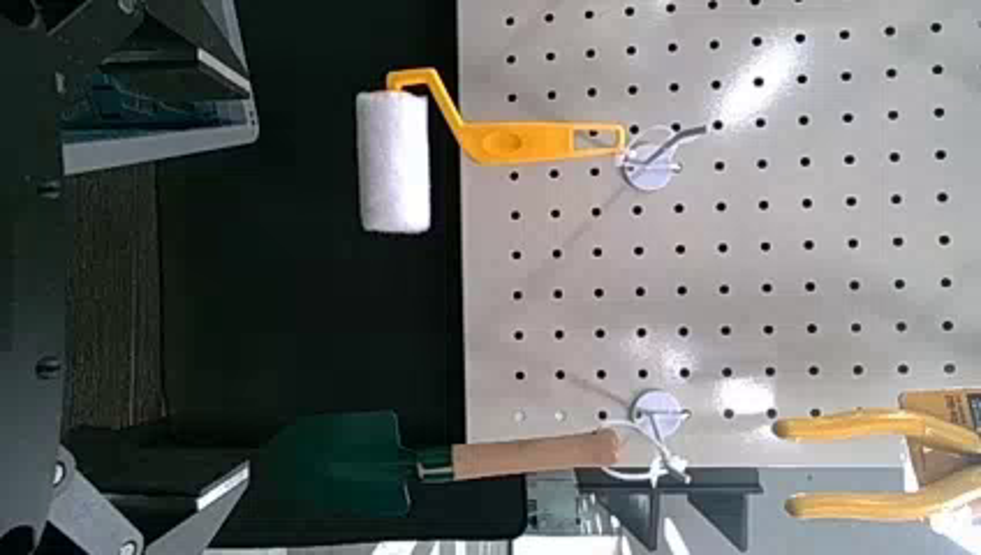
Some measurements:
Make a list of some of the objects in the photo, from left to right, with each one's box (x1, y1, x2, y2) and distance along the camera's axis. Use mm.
1. green garden trowel: [257, 412, 620, 516]; 288 mm
2. yellow paint roller: [356, 69, 627, 234]; 290 mm
3. white pegboard: [458, 0, 981, 467]; 342 mm
4. metal pegboard hook: [604, 391, 692, 488]; 347 mm
5. metal pegboard hook: [618, 125, 708, 192]; 351 mm
6. yellow handled pliers: [773, 409, 981, 523]; 262 mm

